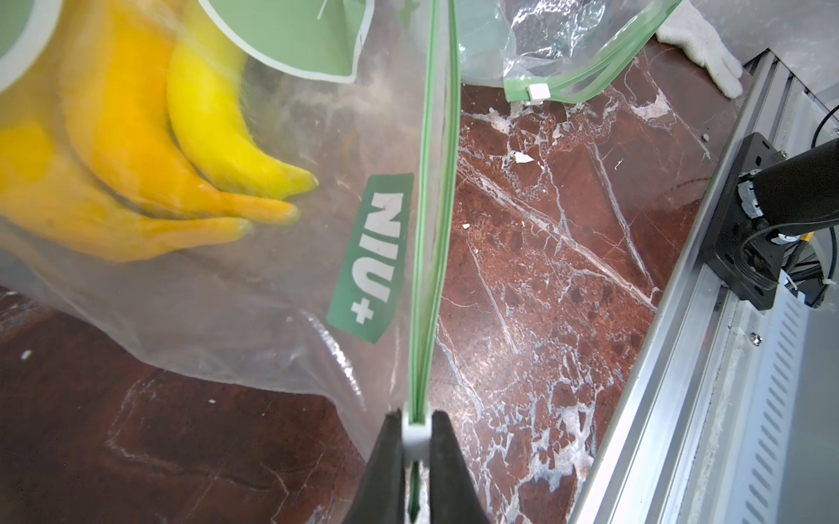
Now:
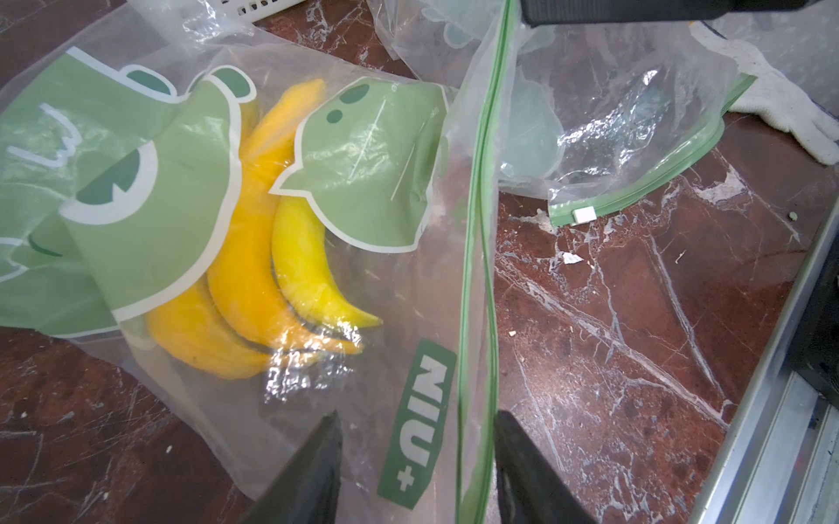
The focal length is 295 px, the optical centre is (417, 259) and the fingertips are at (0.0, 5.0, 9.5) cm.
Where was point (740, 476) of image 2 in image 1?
[665, 349]
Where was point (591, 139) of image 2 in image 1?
[545, 11]
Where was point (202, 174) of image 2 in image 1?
out of view
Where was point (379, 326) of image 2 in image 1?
[314, 188]
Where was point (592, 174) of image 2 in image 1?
[545, 55]
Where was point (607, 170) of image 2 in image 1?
[560, 51]
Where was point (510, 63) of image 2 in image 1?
out of view
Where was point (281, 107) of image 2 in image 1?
out of view
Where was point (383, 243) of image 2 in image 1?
[311, 69]
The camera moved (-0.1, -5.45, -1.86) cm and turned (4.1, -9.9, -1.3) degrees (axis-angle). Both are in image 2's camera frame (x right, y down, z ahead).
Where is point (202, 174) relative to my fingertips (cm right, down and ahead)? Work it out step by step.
Match in image 1: out of view, so can't triangulate
Estimated depth ≈ 13.8 cm
Right of the camera ≈ -10.1 cm
Down from the camera ≈ -3.8 cm
Offset = (right, down, depth) − fingertips = (-10.1, -3.8, 13.8) − (0.0, 5.0, 9.5) = (-10.1, -8.8, 4.3) cm
Is that point where the fingertips would close? no
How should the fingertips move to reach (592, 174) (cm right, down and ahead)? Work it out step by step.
Match in image 1: (545, 55)
Lens distortion: small
Without the rotation = (545, 55) rotated by (-4.1, 9.9, 1.3) degrees = (608, 71)
Parallax in y = 71 − 174 = -103 px
Pixels from centre = 71 − 259 = -188 px
Depth = (focal length × move down − pixels from centre × move ahead) / parallax = (295 × (-5.45) − (-188) × (-1.86)) / (-103) = (-1607.75 − 349.68) / (-103) = -1957.43 / (-103) = 19.0 cm
Right of the camera ≈ 11.3 cm
Down from the camera ≈ -5.2 cm
Offset = (right, down, depth) − fingertips = (11.3, -5.2, 19.0) − (0.0, 5.0, 9.5) = (11.3, -10.2, 9.5) cm
Is that point where the fingertips would close? no
